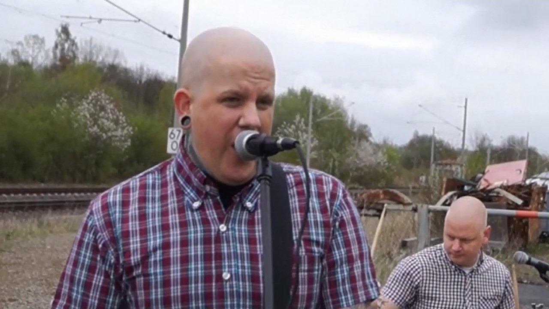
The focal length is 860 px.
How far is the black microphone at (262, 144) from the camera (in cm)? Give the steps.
Edge pixels: (235, 137), (296, 147)
Physical size across the line of sight ~ 14.2 cm
Size in the image = sqrt((296 - 235)**2 + (147 - 137)**2) = 62 px
Distance from the camera = focal length * physical size / size in the image = 860 * 14.2 / 62 = 197.0 cm
